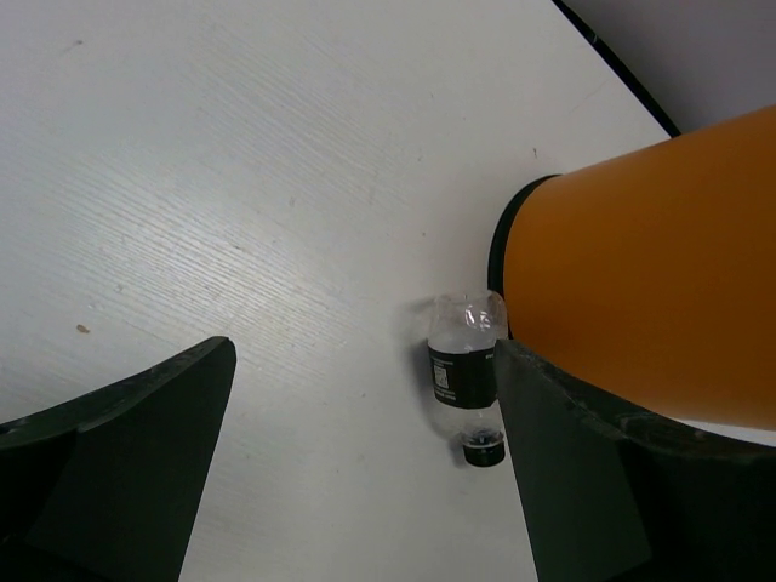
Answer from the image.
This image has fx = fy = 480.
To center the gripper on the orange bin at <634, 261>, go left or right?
I'd say right.
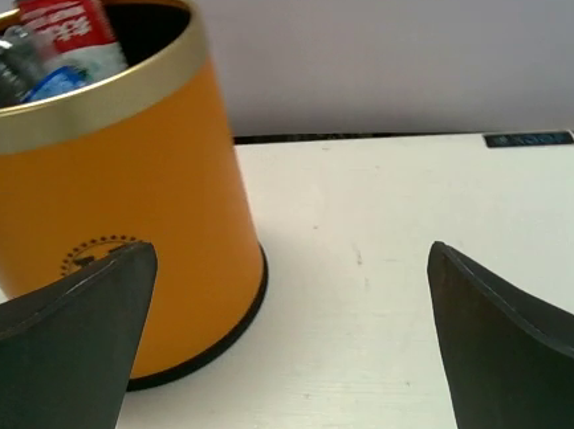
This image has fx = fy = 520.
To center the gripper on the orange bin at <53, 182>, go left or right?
I'd say left.
